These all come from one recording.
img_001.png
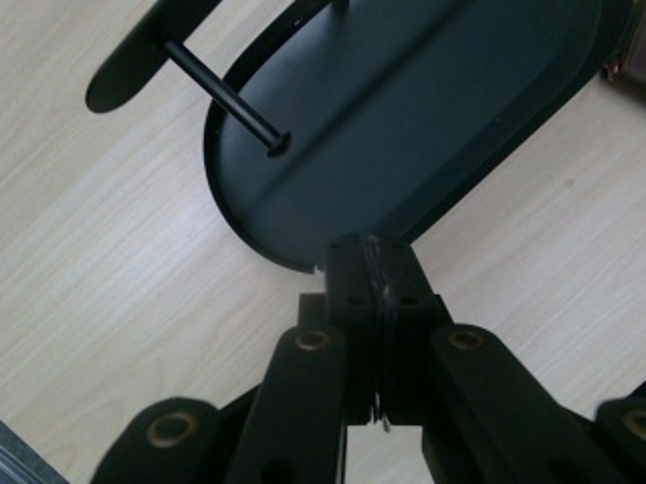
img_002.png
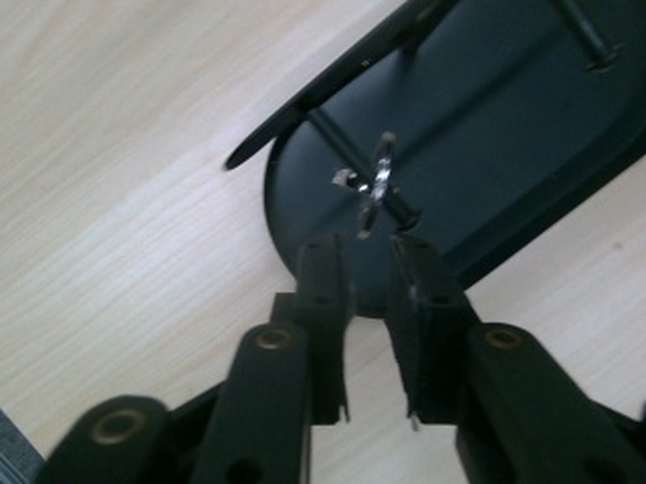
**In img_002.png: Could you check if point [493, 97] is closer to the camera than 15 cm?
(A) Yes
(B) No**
B

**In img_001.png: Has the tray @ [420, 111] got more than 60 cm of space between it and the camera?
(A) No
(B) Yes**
A

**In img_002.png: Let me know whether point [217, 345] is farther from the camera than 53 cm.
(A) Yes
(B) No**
B

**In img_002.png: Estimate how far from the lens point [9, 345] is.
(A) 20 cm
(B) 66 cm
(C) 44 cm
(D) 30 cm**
D

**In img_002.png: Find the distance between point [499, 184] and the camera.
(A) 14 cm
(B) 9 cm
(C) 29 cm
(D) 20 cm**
C

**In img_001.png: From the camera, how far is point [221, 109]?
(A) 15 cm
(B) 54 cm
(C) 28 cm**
C

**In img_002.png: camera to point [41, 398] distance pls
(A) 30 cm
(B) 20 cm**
A

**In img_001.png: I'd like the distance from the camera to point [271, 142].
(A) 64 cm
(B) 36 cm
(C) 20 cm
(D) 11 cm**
D

